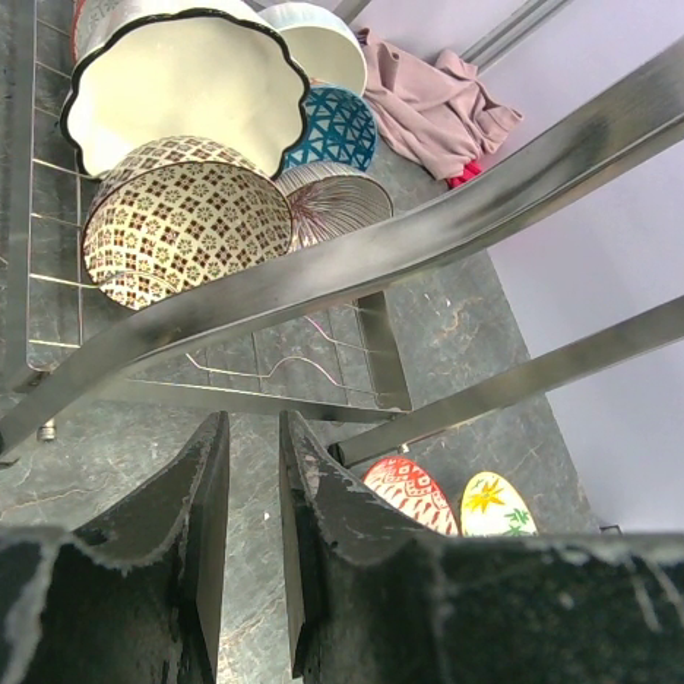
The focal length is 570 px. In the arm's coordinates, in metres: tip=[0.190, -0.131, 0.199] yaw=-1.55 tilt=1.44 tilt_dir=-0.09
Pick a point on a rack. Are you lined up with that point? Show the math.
Rack: pixel (98, 350)
Where the gripper would land, going straight down: (6, 544)
Gap right in the image ~ -0.016 m, after correcting for the viewing angle (in raw pixels, the point is right of the landing spot)
Gap up in the image ~ 0.048 m
Image right, in the arm's axes = (cos(yaw), sin(yaw)) = (cos(-1.55), sin(-1.55)) = (0.021, -1.000)
Image up, in the arm's axes = (-sin(yaw), cos(yaw)) = (1.000, 0.021)
Move = gap right * image right + gap up * image up = -0.016 * (0.021, -1.000) + 0.048 * (1.000, 0.021) = (0.048, 0.017) m
Target = tip + move = (0.190, -0.131) + (0.048, 0.017) = (0.238, -0.114) m
Length of the move = sqrt(0.048**2 + 0.017**2) = 0.051 m
Lined up (within 0.02 m)? 0.051 >= 0.02, so no
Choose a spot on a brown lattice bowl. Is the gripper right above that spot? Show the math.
Brown lattice bowl: pixel (186, 215)
Where the gripper would land, going straight down: (6, 544)
Gap right in the image ~ 0.031 m
Gap up in the image ~ 0.161 m
Image right, in the arm's axes = (cos(yaw), sin(yaw)) = (cos(-1.55), sin(-1.55)) = (0.021, -1.000)
Image up, in the arm's axes = (-sin(yaw), cos(yaw)) = (1.000, 0.021)
Move = gap right * image right + gap up * image up = 0.031 * (0.021, -1.000) + 0.161 * (1.000, 0.021) = (0.162, -0.028) m
Target = tip + move = (0.190, -0.131) + (0.162, -0.028) = (0.352, -0.159) m
Length of the move = sqrt(0.162**2 + (-0.028)**2) = 0.164 m
Lined up (within 0.02 m)? 0.164 >= 0.02, so no
